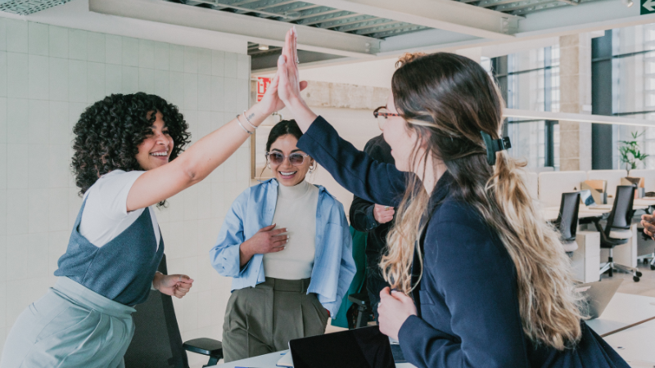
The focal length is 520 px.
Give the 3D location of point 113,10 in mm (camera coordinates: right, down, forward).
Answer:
(-1256, -1020, 3021)

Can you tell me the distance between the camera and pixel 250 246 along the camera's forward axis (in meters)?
2.30

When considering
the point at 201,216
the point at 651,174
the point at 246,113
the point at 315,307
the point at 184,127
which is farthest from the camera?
the point at 651,174

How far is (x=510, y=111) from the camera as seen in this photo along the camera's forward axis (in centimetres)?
500

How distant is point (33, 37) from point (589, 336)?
3354 millimetres

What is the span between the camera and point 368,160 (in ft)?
5.38

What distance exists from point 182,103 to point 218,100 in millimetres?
313

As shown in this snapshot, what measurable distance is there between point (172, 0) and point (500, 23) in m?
1.95

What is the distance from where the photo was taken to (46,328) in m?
1.48

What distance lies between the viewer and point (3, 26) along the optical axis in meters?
3.03

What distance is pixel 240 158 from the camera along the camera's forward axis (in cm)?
423

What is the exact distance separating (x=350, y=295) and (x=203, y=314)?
56.2 inches

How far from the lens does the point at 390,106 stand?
1219mm

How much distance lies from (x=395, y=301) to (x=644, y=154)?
13379 mm

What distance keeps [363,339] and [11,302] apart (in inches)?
98.2

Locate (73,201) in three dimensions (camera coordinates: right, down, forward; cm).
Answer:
(-166, 12, 337)

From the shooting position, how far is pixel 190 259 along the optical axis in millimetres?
3973

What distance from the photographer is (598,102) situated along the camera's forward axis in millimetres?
14594

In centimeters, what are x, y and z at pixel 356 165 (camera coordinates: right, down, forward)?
(9, -6, 160)

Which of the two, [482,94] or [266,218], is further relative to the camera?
[266,218]

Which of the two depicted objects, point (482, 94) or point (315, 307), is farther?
point (315, 307)

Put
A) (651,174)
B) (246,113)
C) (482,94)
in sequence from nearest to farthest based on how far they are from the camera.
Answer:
(482,94) → (246,113) → (651,174)

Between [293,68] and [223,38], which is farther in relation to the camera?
[223,38]
